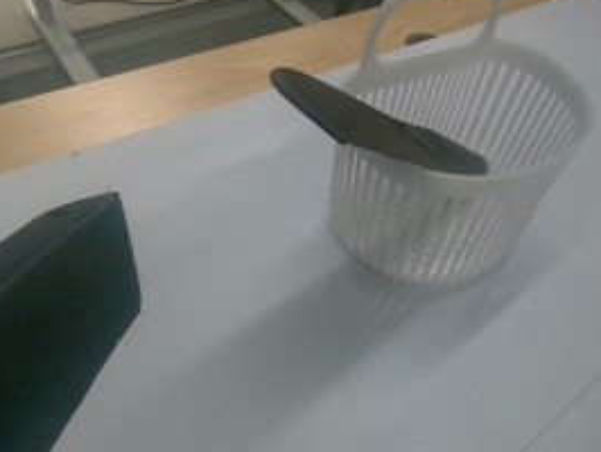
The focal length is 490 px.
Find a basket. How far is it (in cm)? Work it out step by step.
Position in the image: (430, 224)
Edge pixels: (355, 74), (543, 196)
Span in pixels = sqrt((543 - 355)**2 + (196 - 74)**2) = 224 px
Actual span ~ 11.1 cm
Distance = focal length * actual span / span in pixels = 490 * 11.1 / 224 = 24.3 cm
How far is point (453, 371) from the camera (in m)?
0.255
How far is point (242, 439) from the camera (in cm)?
22.0
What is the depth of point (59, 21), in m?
1.442
